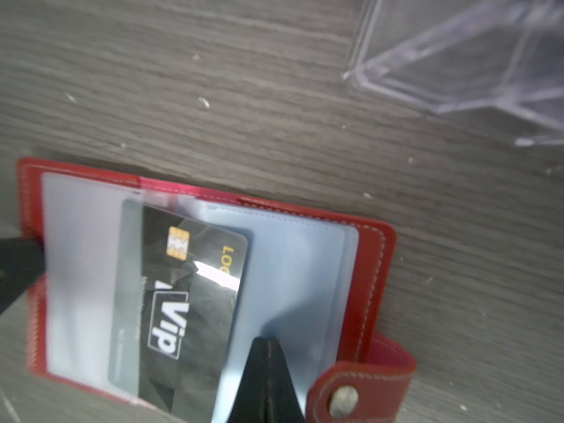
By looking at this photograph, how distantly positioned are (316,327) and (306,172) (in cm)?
5.5

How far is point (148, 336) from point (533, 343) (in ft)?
0.476

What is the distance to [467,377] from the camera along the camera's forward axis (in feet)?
0.300

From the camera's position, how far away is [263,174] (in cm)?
8.9

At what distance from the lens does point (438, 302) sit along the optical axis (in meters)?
0.088

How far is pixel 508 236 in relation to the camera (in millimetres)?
82

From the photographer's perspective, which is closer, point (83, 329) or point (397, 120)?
point (397, 120)

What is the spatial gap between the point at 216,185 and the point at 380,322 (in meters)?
0.081

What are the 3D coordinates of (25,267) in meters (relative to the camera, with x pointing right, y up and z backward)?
(-0.113, -0.023, -0.097)

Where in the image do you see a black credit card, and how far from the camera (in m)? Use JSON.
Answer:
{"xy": [196, 293], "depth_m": 0.091}

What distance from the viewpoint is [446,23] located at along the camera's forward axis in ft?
0.242

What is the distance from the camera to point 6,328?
4.88 inches

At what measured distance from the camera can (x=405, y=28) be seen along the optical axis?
0.076 meters

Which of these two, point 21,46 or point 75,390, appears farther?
point 75,390

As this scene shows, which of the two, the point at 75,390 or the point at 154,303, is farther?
the point at 75,390

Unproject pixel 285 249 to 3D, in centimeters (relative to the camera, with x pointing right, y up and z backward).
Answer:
(0.1, -1.3, -8.8)

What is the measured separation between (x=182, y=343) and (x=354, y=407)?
6.8 cm

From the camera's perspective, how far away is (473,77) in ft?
0.248
